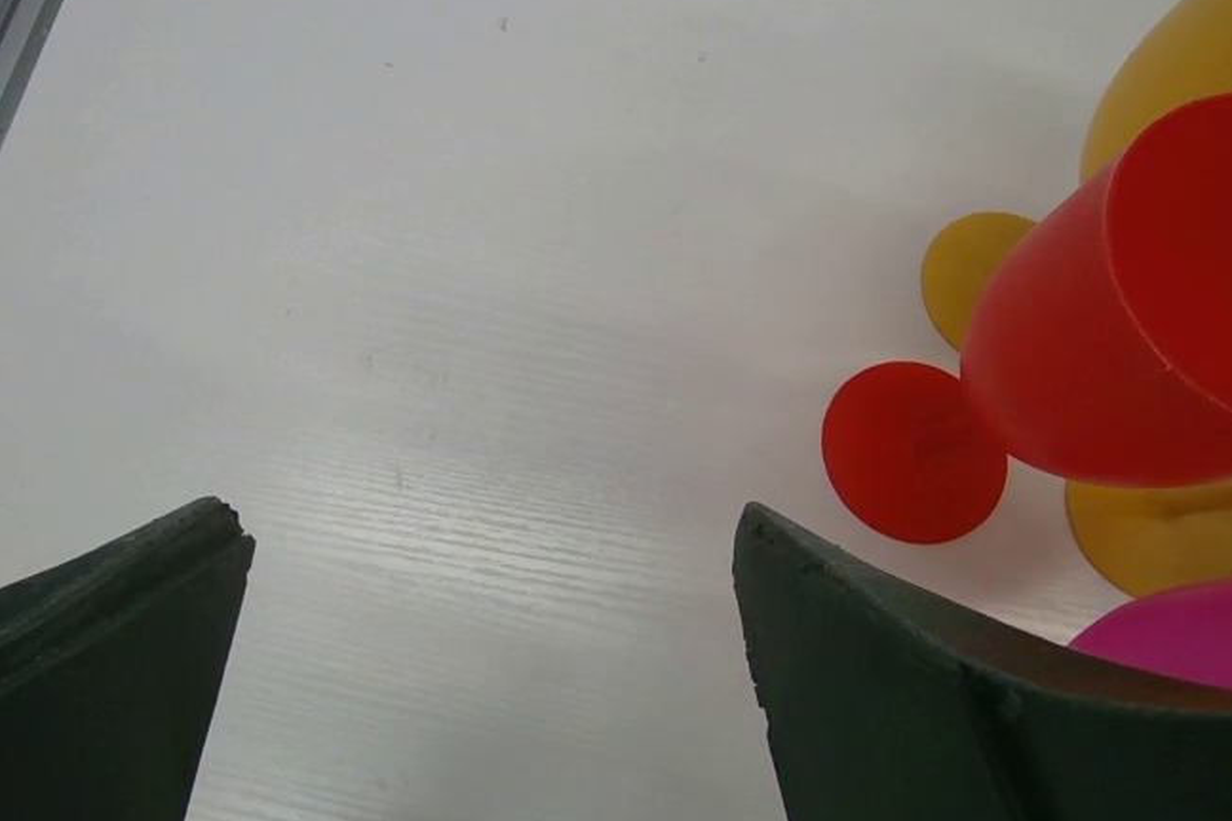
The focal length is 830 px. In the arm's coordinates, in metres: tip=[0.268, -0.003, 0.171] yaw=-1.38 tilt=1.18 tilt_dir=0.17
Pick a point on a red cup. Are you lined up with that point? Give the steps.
Red cup: pixel (1135, 341)
Going straight down, the gripper lands at: (483, 591)
Error right in the picture ≈ 0.131 m
Error up in the picture ≈ 0.037 m
Picture right, in the arm's axes = (cos(yaw), sin(yaw)) = (cos(-1.38), sin(-1.38)) = (0.190, -0.982)
Picture up, in the arm's axes = (-sin(yaw), cos(yaw)) = (0.982, 0.190)
Move = error right × picture right + error up × picture up = 0.131 × (0.190, -0.982) + 0.037 × (0.982, 0.190) = (0.061, -0.122) m
Goal = tip + move = (0.268, -0.003) + (0.061, -0.122) = (0.329, -0.125) m
Distance to move = √(0.061² + (-0.122)²) = 0.136 m
Lined up (within 0.02 m)? 0.136 ≥ 0.02, so no
